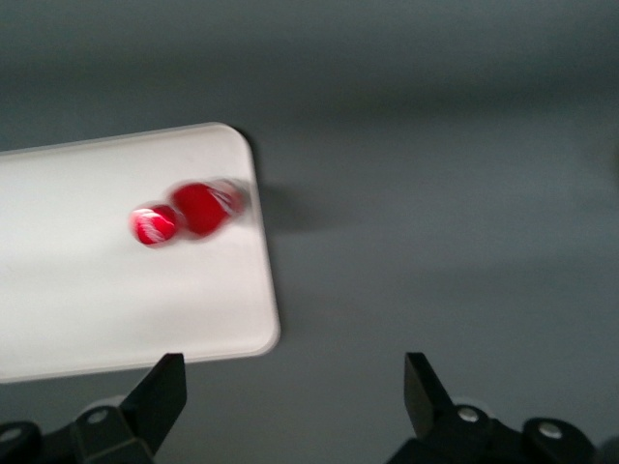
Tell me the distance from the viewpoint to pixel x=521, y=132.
Approximately 0.407 m
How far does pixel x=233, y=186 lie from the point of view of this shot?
Approximately 0.413 m
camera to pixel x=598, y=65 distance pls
Approximately 0.395 m
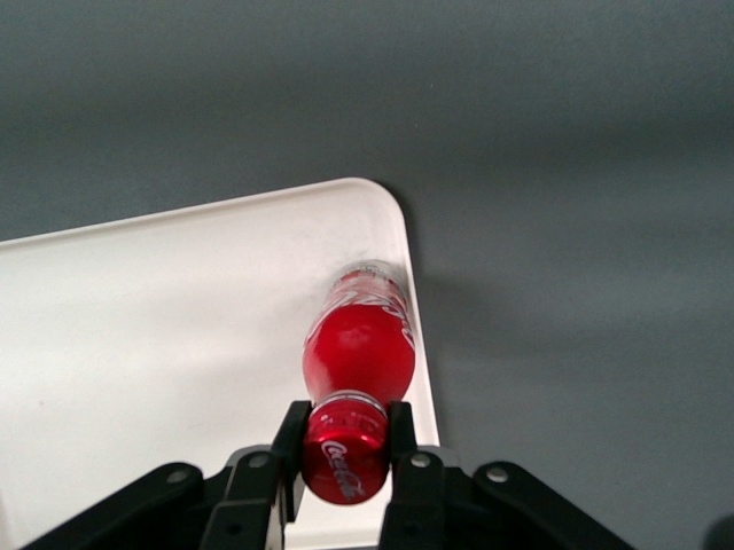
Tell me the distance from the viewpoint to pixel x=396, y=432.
Approximately 0.127 m
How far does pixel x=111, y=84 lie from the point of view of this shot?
Approximately 0.305 m
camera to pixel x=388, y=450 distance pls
Approximately 0.123 m
